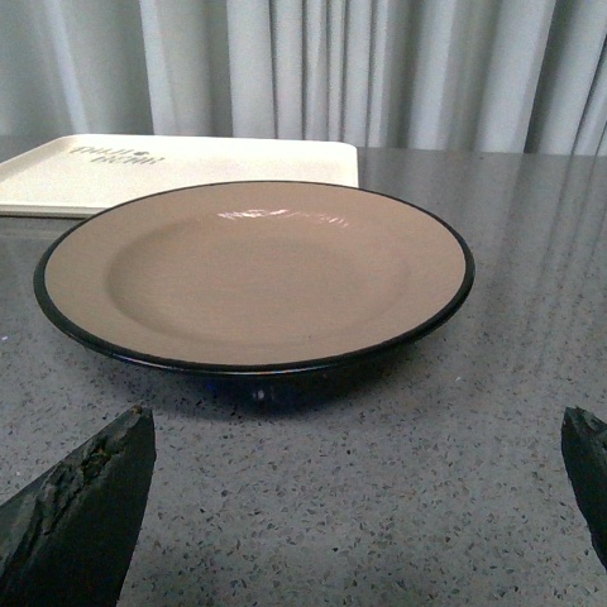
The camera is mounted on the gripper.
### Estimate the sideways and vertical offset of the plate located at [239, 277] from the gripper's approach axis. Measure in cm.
4.9 cm to the left / 6.7 cm down.

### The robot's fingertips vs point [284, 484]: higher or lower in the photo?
Higher.

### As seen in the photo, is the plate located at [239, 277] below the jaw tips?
No.

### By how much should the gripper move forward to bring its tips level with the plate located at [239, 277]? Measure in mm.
~200 mm.

